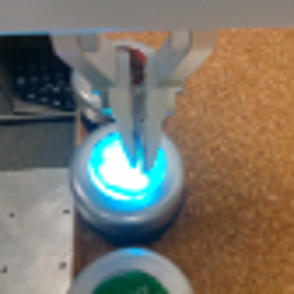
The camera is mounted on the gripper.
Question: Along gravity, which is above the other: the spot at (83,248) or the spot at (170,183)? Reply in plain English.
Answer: The one that's higher is the spot at (170,183).

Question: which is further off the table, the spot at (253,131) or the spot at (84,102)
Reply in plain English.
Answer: Of the spot at (253,131) and the spot at (84,102), the spot at (84,102) is higher.

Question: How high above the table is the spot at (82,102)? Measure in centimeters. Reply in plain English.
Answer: Measured up from the table, the spot at (82,102) is at 3 centimeters.

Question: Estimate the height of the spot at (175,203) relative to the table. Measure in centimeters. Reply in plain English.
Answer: Measured up from the table, the spot at (175,203) is at 3 centimeters.

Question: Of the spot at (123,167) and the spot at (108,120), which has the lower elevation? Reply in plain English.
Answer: The one that's lower is the spot at (108,120).

